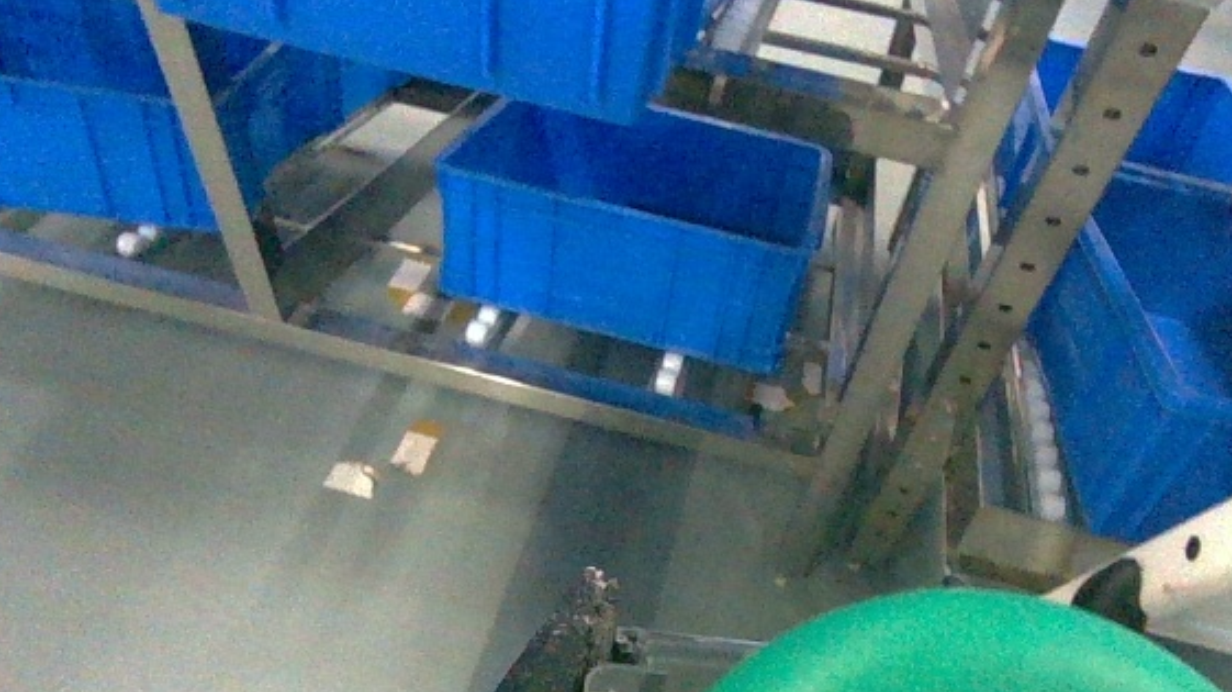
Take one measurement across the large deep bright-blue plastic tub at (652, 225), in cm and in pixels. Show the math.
Real size ~ 40.8 cm
Endpoints: (437, 173), (806, 263)
Size in the image = sqrt((806 - 437)**2 + (263 - 173)**2) = 380 px
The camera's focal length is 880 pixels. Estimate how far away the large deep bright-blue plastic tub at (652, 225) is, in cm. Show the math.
Depth = focal length * real size / size in the image = 880 * 40.8 / 380 = 94.5 cm
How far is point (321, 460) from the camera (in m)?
1.17
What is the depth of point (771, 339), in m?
0.99
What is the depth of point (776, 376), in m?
1.36
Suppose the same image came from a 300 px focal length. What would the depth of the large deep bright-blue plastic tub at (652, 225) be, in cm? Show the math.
Depth = focal length * real size / size in the image = 300 * 40.8 / 380 = 32.2 cm
